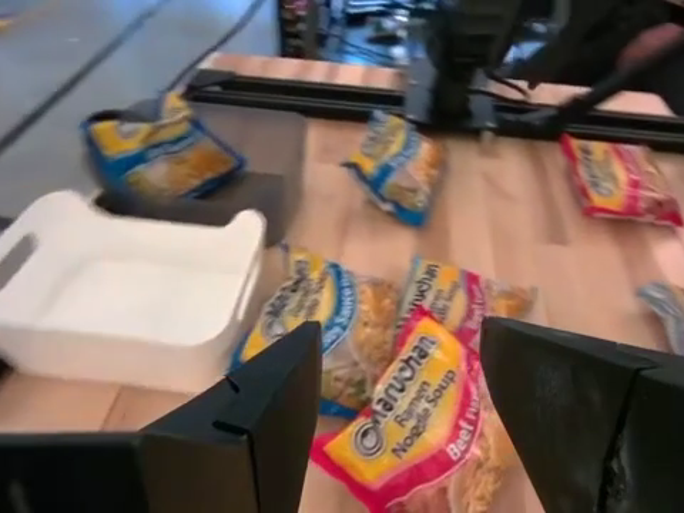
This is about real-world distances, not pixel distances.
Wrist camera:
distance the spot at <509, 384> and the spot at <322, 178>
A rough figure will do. 496 mm
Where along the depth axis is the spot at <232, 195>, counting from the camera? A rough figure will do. 522 mm
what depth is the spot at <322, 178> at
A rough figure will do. 568 mm
